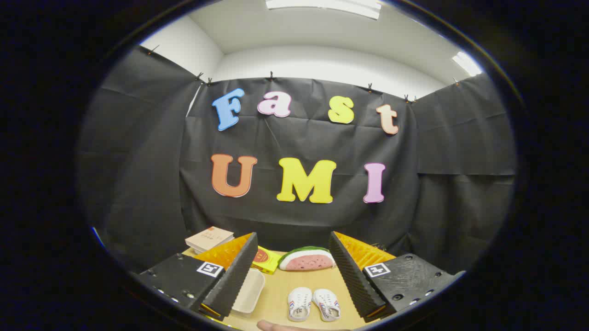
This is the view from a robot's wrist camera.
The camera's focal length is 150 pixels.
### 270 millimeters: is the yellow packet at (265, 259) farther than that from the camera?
Yes.

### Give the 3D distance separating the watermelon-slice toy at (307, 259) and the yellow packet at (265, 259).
Roughly 206 millimeters.

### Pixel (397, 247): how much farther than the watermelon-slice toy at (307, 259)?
My estimate is 299 millimeters.

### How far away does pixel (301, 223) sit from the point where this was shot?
Estimated at 842 millimeters.

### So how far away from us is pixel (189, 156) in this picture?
Estimated at 829 millimeters.

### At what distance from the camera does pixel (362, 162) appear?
886 millimeters from the camera.

